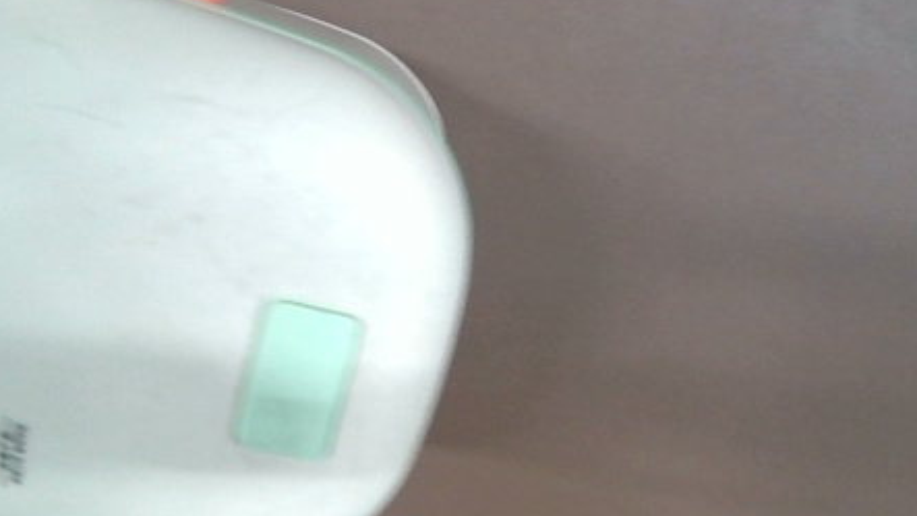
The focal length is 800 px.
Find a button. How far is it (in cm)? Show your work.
Location: (299, 376)
Edge pixels: (248, 369), (346, 393)
Size in pixels = √((346 - 248)² + (393 - 369)²) = 101 px
True size ≈ 2.6 cm
Distance = focal length · true size / size in pixels = 800 · 2.6 / 101 = 20.6 cm
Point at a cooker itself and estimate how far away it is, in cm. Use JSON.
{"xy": [119, 260], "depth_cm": 19.7}
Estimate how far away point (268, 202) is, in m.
0.196
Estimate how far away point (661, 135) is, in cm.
38.0
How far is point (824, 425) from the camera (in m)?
0.440
